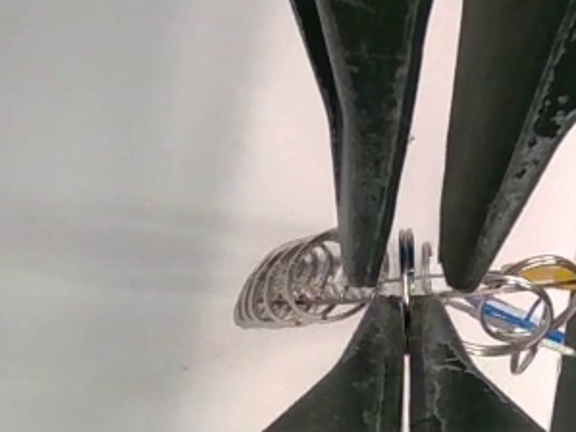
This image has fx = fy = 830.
What depth would a depth sensor at the camera report for the surface at 415,161? A rough figure will do.

31 cm

For the surface at 540,85 and the surface at 234,134, which is farther from the camera?

the surface at 234,134

Would the surface at 363,427 be farther from the viewpoint than the surface at 565,230? Reply YES or NO.

NO

Measure how far the surface at 363,427 and the surface at 540,85 are from each other. A rough figure will do.

5 cm

How far is the surface at 234,134 to the surface at 51,265? A rough figure will do.

8 cm

Estimate depth: the surface at 241,147. A rough figure will do.

32 cm

What's the distance between the surface at 241,147 and the surface at 415,161? A rough figure will do.

7 cm

I'd like the distance from the camera to the surface at 51,265. A rough figure will do.

32 cm

